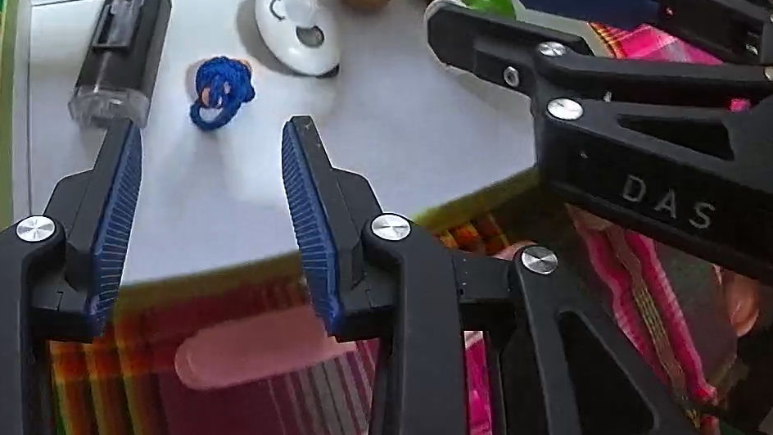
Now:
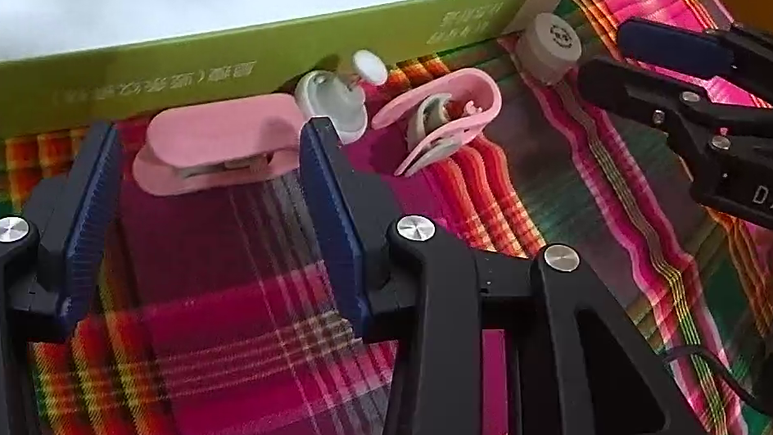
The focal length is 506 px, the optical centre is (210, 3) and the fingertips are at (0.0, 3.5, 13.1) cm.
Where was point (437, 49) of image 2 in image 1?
[493, 209]
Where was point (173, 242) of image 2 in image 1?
[211, 430]
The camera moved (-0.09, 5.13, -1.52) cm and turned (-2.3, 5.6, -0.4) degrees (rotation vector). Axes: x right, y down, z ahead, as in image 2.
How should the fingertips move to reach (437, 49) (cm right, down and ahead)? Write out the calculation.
Same point in image 1: (493, 209)
Lens distortion: too large to triangulate
Depth: about 17.7 cm
Right of the camera: about 8.6 cm
Down from the camera: about 1.7 cm
From the fingertips = (right, down, depth) - fingertips = (8.6, 1.7, 17.7) - (0.0, 3.5, 13.1) = (8.6, -1.8, 4.6) cm
Between the fingers? no
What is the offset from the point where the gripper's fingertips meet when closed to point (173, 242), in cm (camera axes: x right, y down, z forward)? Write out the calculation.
Same point in image 1: (211, 430)
Lens distortion: too large to triangulate
Depth: about 12.6 cm
Right of the camera: about -1.0 cm
Down from the camera: about 6.4 cm
From the fingertips = (right, down, depth) - fingertips = (-1.0, 6.4, 12.6) - (0.0, 3.5, 13.1) = (-1.0, 2.9, -0.5) cm
Between the fingers? no
